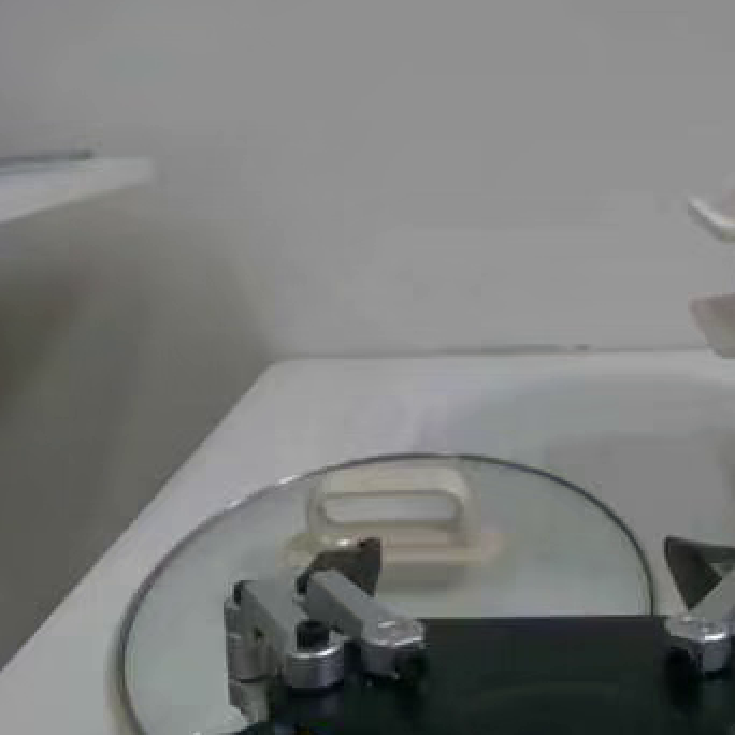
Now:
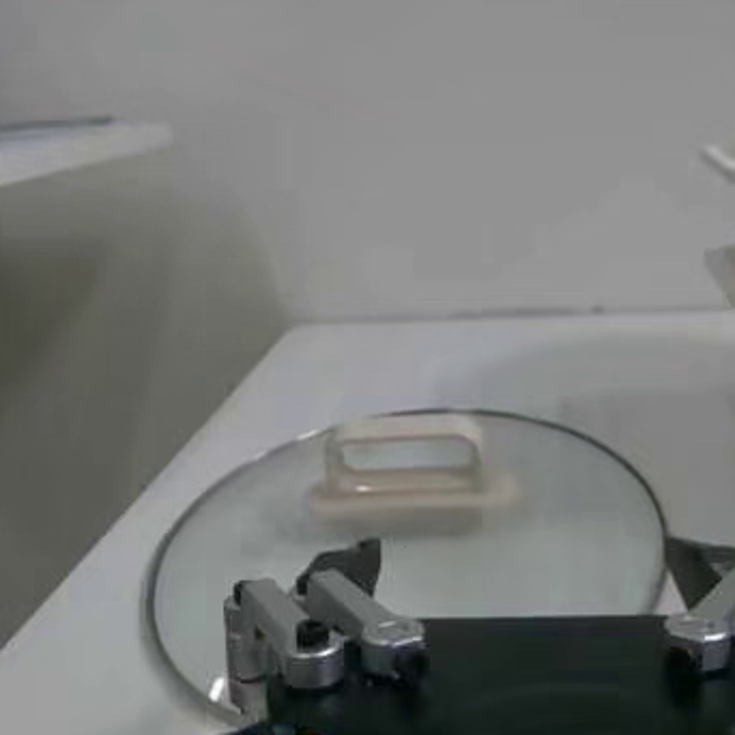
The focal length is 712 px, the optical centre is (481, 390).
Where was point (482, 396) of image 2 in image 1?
[467, 440]
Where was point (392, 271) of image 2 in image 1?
[376, 309]
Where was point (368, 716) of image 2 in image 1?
on the gripper
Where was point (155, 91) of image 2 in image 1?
[139, 126]
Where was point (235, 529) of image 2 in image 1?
[211, 583]
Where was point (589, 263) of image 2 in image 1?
[574, 302]
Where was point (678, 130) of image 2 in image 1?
[662, 173]
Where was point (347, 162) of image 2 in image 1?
[332, 199]
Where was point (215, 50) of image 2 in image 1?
[201, 87]
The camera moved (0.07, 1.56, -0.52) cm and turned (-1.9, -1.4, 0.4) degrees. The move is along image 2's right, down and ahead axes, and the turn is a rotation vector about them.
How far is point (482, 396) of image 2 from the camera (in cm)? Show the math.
Same point in image 1: (467, 440)
Lens distortion: small
With the camera's turn undone = (467, 440) rotated by (1.9, 1.4, -0.4) degrees = (485, 416)
Shift in y = 416 − 396 = 20 px
Pixels from centre = 416 − 390 = 26 px
Depth = (focal length × move down − pixels from centre × move ahead) / shift = (712 × 1.56 − 26 × (-0.52)) / 20 = (1110.72 − (-13.52)) / 20 = 1124.24 / 20 = 56.2 cm
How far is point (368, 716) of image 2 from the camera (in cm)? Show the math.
Same point in image 1: it moves with the camera, so can't triangulate
Depth by eye ≈ 13.6 cm
